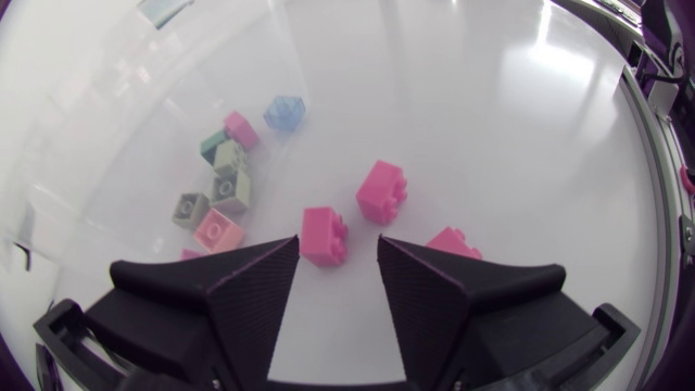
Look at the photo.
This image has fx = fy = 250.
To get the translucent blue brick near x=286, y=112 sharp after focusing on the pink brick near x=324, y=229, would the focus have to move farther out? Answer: yes
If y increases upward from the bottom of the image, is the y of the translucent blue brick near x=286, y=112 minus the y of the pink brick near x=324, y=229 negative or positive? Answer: positive
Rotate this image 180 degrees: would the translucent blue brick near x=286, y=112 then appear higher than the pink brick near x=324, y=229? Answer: no
